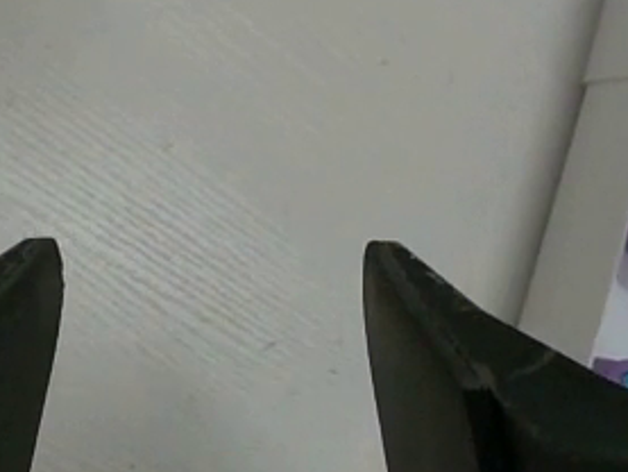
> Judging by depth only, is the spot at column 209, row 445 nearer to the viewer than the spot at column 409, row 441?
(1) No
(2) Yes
1
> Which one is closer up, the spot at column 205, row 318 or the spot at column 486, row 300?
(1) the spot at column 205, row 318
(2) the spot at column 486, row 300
1
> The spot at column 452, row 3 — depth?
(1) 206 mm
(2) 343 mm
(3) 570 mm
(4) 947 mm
2
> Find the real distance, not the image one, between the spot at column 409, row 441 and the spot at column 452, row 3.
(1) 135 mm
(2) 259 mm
2
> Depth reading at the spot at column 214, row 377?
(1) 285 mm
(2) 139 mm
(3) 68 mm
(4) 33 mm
1
